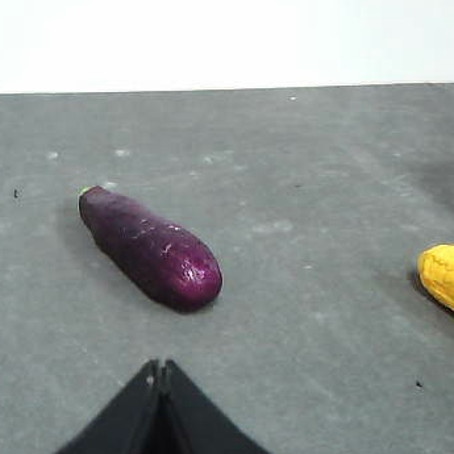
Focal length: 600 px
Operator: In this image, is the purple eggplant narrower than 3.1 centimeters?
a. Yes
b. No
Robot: b. No
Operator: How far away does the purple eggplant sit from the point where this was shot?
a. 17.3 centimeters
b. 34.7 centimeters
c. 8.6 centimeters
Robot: b. 34.7 centimeters
